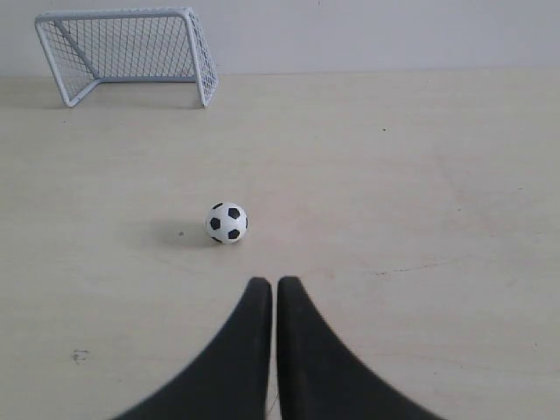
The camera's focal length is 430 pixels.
I'm curious how wide the soccer ball near <226, 225> is.

0.034 metres

Length of the straight line joining the goal near <94, 47> and the soccer ball near <226, 225>?

0.439 metres

